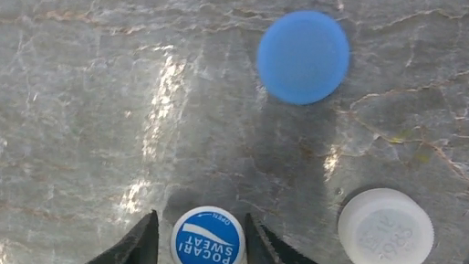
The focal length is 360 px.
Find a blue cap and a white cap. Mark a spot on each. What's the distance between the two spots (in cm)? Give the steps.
Blue cap: pixel (303, 57), depth ≈ 12.5 cm
White cap: pixel (386, 232), depth ≈ 13.2 cm
Offset in the image plane ≈ 7.1 cm
Depth offset = 13.2 − 12.5 = 0.7 cm
Total distance = √(offset in the image plane² + depth offset²) = √(7.1² + 0.7²) = 7.1 cm
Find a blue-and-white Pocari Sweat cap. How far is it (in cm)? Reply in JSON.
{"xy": [208, 246], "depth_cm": 13.6}
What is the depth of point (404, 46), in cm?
12.7
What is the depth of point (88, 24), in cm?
14.7
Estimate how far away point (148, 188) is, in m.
0.158
